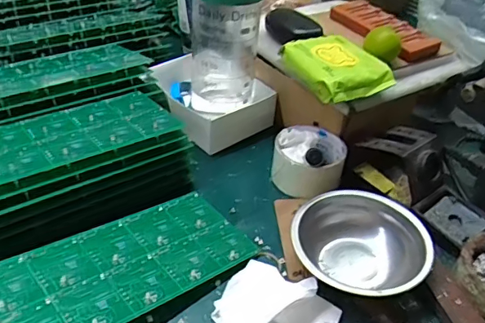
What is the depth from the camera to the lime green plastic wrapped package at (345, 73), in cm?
55.8
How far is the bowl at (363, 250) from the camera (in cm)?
45.0
